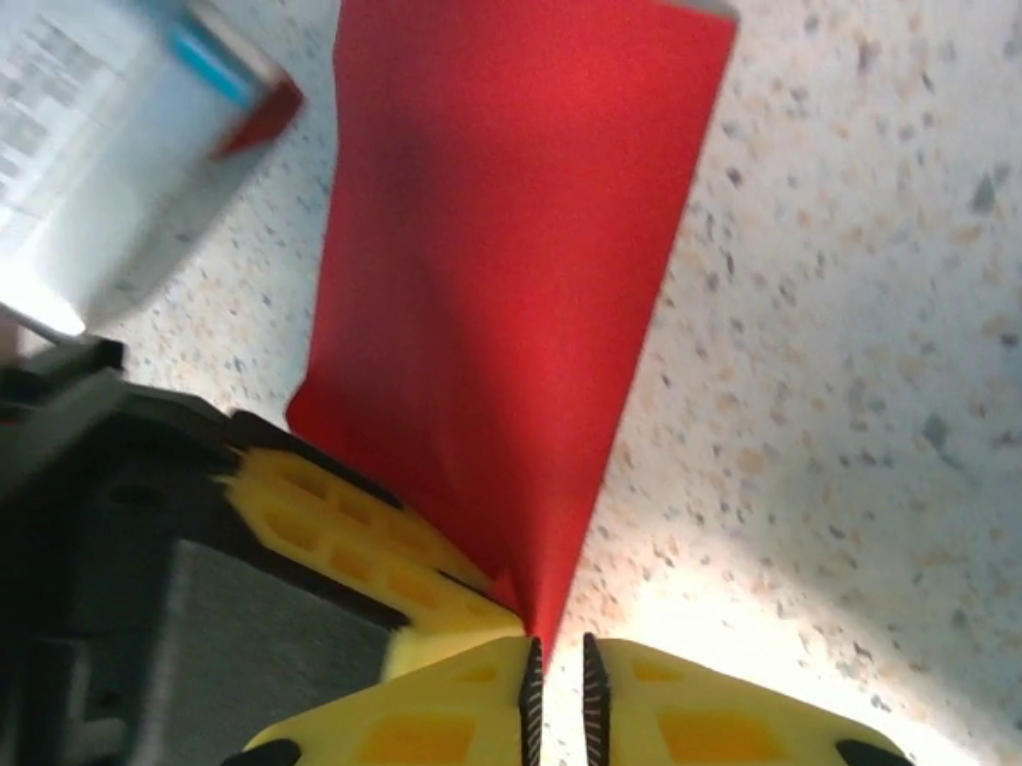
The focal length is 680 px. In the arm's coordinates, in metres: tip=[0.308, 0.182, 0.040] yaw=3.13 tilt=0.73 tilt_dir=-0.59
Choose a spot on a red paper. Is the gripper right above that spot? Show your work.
Red paper: at (518, 259)
Where the gripper would land: (676, 601)
Offset right in the image ≈ -0.032 m
Offset up in the image ≈ 0.063 m
Image right, in the arm's axes = (cos(yaw), sin(yaw)) = (cos(3.13), sin(3.13)) = (-1.000, 0.012)
Image up, in the arm's axes = (-sin(yaw), cos(yaw)) = (-0.012, -1.000)
Move = offset right * image right + offset up * image up = -0.032 * (-1.000, 0.012) + 0.063 * (-0.012, -1.000) = (0.031, -0.063) m
Target = tip + move = (0.308, 0.182) + (0.031, -0.063) = (0.339, 0.119) m
Distance to move = sqrt(0.031^2 + (-0.063)^2) = 0.070 m
Lined up (within 0.02 m)? 0.070 >= 0.02, so no
